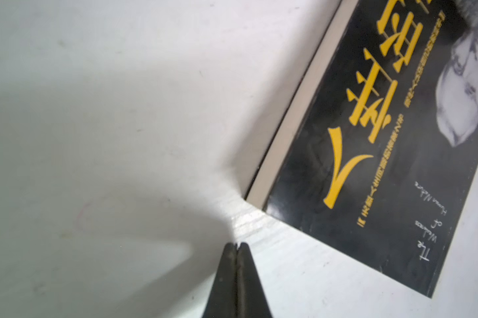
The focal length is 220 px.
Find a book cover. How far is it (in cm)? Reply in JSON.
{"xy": [364, 176], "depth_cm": 10.8}
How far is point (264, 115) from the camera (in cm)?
9.9
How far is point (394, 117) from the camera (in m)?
0.115
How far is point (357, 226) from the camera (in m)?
0.107
